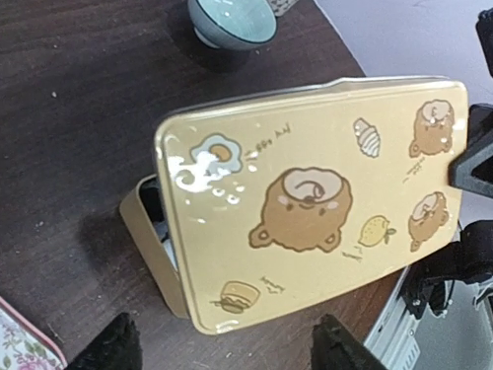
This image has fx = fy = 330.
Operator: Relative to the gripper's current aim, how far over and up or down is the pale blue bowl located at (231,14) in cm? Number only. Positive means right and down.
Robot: +0.5, -9.2
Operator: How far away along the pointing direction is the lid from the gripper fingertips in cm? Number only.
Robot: 7.2
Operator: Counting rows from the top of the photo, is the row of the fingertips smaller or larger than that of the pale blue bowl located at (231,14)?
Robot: larger
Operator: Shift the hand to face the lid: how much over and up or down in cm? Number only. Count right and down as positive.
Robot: +3.7, -0.8
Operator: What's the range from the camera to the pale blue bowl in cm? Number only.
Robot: 38.3
